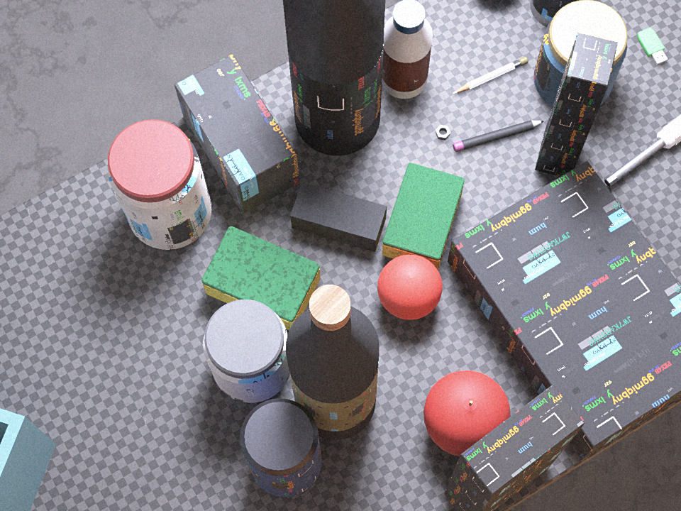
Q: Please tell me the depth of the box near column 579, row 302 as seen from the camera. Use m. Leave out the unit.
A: 1.160
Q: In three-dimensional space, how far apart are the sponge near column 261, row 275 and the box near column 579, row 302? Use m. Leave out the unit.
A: 0.298
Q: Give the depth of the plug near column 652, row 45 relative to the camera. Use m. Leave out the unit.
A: 1.307
